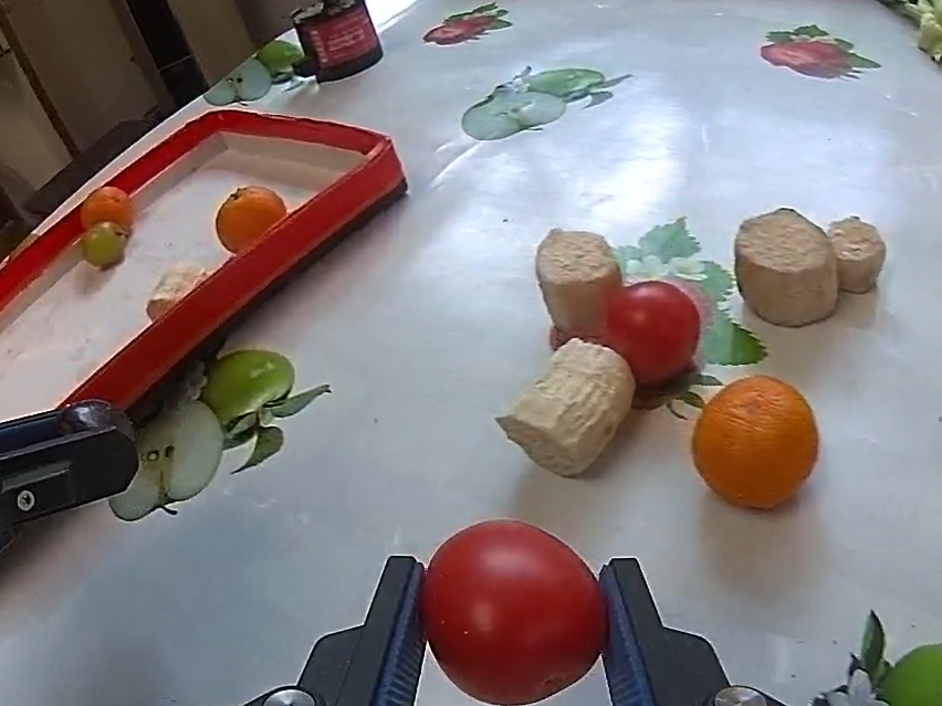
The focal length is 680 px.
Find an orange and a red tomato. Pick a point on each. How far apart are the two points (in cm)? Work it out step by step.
Orange: pixel (756, 441), depth ~ 16.4 cm
Red tomato: pixel (511, 610), depth ~ 10.2 cm
Gap across the image ~ 6.6 cm
Depth gap = 16.4 - 10.2 = 6.2 cm
Distance = sqrt(gap across the image**2 + depth gap**2) = sqrt(6.6**2 + 6.2**2) = 9.1 cm
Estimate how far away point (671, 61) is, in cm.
36.5
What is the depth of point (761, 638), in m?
0.157
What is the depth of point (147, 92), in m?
1.880
